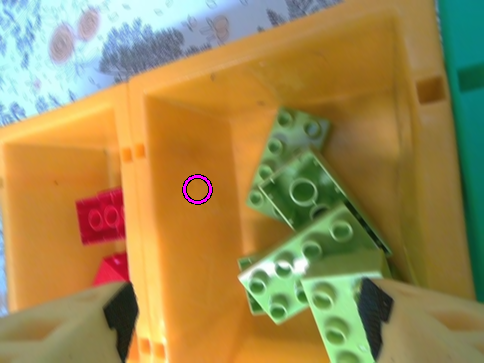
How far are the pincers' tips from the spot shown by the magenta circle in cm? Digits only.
7.4
